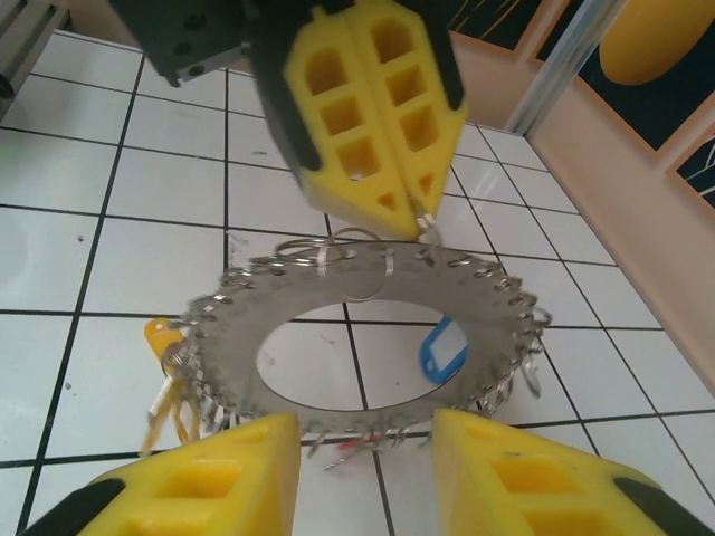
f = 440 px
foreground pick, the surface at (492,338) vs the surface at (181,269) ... the surface at (492,338)
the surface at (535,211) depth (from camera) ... 0.606 metres
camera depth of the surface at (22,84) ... 0.439 metres
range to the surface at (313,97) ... 0.112 metres
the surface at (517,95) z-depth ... 0.776 metres
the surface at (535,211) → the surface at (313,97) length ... 0.558 metres
